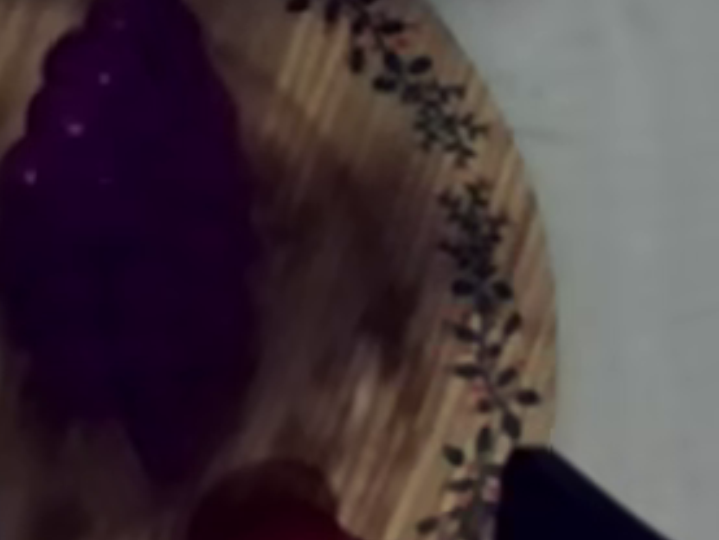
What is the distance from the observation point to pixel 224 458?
0.281m

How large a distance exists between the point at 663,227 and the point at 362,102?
10.8 cm

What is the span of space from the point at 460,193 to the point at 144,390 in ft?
0.356

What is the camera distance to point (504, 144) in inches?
11.42

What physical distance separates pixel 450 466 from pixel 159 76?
13.9 cm

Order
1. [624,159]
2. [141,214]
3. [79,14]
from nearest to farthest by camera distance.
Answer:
[141,214], [79,14], [624,159]

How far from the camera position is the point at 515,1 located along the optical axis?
0.296 meters

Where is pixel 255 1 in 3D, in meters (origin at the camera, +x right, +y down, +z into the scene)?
(-0.028, -0.074, 0.272)

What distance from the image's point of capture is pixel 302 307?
0.930ft

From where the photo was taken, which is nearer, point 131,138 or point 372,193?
point 131,138

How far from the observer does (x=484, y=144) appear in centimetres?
28.9

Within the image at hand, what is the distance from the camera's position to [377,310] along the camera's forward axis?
0.941 feet

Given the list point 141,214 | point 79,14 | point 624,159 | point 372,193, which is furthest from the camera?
point 624,159

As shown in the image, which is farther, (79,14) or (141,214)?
(79,14)

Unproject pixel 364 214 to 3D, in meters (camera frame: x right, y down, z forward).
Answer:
(0.001, -0.016, 0.284)

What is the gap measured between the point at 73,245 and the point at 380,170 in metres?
0.094

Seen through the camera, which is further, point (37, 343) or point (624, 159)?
point (624, 159)

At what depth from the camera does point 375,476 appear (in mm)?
289

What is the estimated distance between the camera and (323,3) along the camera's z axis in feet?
0.905

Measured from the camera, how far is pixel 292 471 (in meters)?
0.282

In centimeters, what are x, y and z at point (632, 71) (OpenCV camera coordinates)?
(8.7, -6.2, 30.8)

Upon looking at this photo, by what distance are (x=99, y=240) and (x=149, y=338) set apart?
0.026 metres

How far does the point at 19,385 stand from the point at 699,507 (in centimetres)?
22.4
